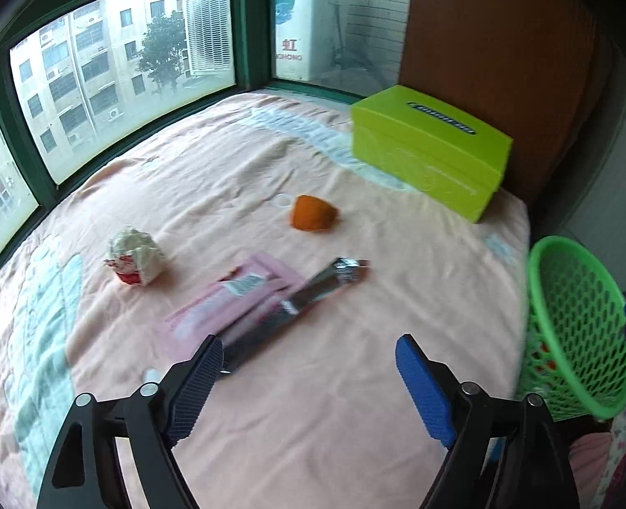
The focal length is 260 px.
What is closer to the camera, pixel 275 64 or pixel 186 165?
pixel 186 165

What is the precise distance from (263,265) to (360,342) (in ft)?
0.364

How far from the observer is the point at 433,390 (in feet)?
0.232

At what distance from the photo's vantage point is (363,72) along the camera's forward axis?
0.886m

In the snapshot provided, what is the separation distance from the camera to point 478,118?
0.306m

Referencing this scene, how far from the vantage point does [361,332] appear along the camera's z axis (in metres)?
0.198

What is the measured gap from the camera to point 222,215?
27.9 centimetres

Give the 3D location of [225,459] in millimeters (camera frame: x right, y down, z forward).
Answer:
(-62, 145, 131)

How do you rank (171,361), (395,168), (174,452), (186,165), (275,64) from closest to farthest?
(174,452), (171,361), (395,168), (186,165), (275,64)

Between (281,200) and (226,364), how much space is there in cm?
19.3

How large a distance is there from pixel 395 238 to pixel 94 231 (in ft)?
1.320

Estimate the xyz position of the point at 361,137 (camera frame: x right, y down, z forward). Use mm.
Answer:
(69, -164, 328)

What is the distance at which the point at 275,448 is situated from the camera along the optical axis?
0.140m

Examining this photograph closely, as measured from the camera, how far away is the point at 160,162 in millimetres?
365

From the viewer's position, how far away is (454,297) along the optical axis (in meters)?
0.218

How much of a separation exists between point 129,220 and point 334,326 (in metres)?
0.295

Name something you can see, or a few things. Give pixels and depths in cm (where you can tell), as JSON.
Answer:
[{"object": "green basket", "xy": [578, 320]}, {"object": "pink bedsheet", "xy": [350, 403], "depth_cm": 16.3}, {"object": "crumpled paper wrapper", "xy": [134, 258], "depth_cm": 19.0}, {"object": "brown board", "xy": [495, 50]}, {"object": "silver wrapper", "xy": [308, 295], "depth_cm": 20.9}, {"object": "lime-green tissue box", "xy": [428, 150], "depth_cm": 26.7}]

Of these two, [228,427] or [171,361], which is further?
[171,361]
